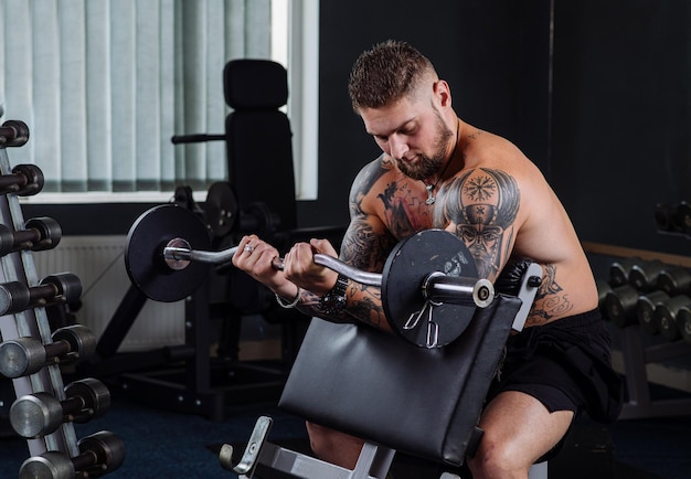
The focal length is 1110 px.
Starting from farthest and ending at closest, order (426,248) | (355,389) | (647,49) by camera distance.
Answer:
(647,49) > (355,389) > (426,248)

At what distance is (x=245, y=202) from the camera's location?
4.26 m

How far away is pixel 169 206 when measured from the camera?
7.17 feet

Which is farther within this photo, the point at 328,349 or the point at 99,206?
the point at 99,206

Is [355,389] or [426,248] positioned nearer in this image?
[426,248]

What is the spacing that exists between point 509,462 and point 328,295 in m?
0.45

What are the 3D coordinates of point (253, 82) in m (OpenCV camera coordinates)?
(-0.35, -0.60, 4.28)

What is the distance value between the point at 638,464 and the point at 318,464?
1.70m

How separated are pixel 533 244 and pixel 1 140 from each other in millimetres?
1250

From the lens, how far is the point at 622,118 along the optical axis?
4816 mm

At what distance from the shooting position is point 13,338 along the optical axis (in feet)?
8.64

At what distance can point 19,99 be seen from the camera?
15.6 feet

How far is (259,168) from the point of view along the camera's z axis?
4.34 m

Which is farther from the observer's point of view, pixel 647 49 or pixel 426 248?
pixel 647 49

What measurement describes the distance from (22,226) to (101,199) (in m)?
2.29

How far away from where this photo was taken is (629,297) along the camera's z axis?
3930mm

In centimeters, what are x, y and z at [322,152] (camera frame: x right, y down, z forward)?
(-11, -41, 522)

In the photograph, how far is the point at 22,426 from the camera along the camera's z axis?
8.45 feet

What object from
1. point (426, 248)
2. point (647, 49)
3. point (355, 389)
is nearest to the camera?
point (426, 248)

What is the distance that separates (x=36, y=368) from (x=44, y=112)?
2444 millimetres

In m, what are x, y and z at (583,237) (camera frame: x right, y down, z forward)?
(1.08, -0.01, 5.06)

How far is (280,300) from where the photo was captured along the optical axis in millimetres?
2270

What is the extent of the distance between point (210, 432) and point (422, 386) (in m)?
2.04
